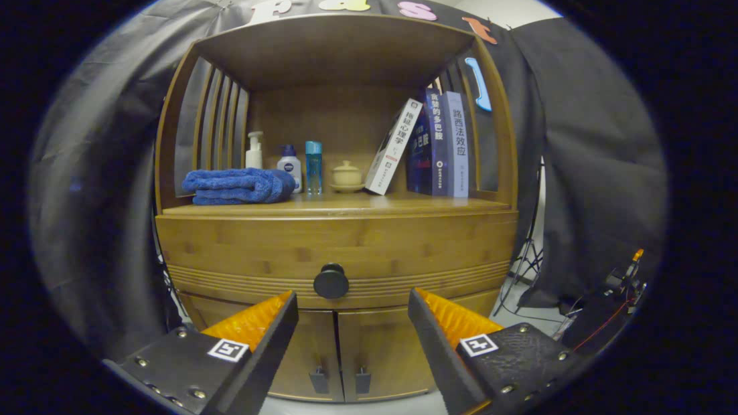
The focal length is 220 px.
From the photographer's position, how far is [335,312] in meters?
0.28

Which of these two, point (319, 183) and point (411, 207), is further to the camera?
point (319, 183)

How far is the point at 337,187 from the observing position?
1.630 feet

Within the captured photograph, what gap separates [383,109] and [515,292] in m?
1.39

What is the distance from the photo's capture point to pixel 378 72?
0.48 m

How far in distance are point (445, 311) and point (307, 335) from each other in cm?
26.8

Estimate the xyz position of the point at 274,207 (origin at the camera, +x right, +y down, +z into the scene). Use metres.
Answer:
(-0.122, 0.000, 0.268)

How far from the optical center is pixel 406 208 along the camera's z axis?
10.72 inches

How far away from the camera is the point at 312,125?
0.57 metres

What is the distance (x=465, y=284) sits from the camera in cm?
28.9

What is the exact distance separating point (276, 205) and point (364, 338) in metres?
0.27

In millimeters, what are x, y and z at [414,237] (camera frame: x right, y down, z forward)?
(57, 43, 269)

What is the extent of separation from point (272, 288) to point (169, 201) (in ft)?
0.76

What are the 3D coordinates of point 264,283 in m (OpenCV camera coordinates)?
(-0.136, 0.116, 0.251)

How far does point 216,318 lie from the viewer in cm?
25.2

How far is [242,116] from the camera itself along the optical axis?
494 millimetres

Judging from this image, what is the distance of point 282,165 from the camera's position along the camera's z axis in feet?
1.67

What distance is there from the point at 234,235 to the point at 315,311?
163 mm

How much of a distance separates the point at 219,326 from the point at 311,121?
616mm

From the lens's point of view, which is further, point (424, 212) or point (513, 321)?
point (513, 321)

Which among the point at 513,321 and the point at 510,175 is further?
the point at 513,321

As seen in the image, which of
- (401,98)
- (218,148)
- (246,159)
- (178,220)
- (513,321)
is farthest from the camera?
(513,321)

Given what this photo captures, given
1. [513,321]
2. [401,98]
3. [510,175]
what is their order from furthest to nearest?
[513,321]
[401,98]
[510,175]
